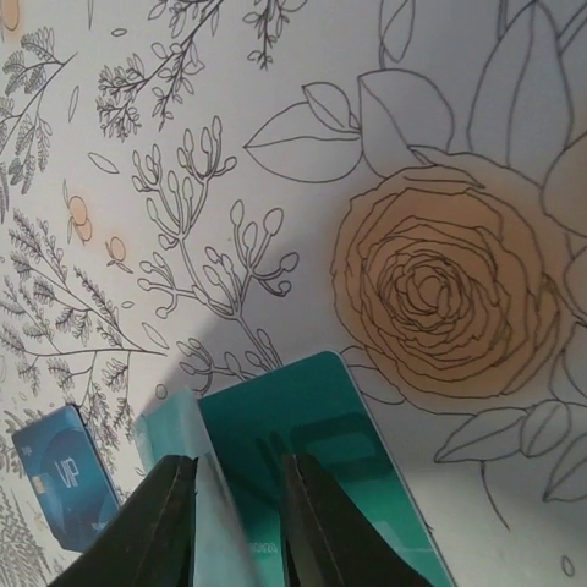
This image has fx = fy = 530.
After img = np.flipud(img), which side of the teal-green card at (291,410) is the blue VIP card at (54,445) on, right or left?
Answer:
left
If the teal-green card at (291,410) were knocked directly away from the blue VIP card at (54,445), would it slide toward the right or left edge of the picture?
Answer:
right
